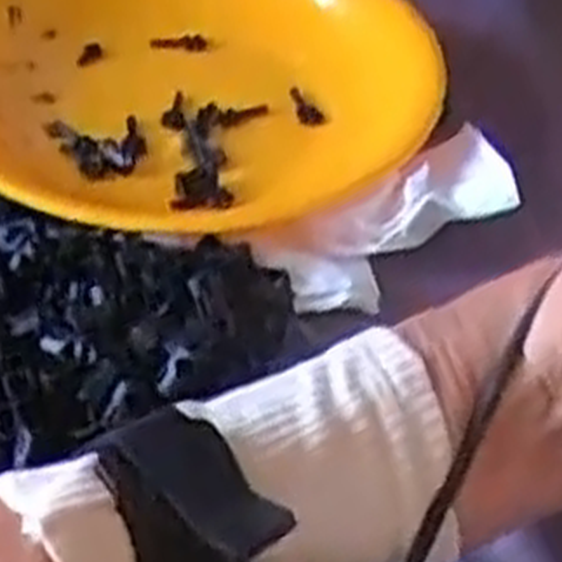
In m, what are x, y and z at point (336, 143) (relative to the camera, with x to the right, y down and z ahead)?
(0.027, -0.067, 0.639)

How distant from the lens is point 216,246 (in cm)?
54.3

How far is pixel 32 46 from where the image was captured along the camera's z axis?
0.672 meters

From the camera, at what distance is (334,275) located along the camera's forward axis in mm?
554

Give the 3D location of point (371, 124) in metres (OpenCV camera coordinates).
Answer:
(0.045, -0.078, 0.647)

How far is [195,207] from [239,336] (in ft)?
0.312

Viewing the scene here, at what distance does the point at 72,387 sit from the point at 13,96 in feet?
0.745

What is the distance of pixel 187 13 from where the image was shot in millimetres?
714

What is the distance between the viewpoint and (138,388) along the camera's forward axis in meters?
0.474

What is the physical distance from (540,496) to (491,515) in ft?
0.055

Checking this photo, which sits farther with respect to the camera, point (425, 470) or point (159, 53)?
point (159, 53)

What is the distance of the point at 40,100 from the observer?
0.652 metres

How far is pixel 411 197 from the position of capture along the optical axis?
573 millimetres

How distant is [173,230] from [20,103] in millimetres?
144

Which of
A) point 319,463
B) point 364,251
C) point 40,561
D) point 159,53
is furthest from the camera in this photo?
point 159,53

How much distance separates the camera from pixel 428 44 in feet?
2.196

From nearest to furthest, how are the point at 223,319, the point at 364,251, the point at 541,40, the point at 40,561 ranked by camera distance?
the point at 40,561
the point at 223,319
the point at 364,251
the point at 541,40

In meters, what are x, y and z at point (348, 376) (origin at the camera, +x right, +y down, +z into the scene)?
(0.019, 0.028, 0.378)

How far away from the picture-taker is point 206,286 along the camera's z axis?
0.517 meters

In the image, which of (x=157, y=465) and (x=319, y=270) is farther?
(x=319, y=270)

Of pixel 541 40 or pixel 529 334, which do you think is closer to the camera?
pixel 529 334

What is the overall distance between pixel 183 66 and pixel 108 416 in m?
0.274

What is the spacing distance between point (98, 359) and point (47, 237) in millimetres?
72
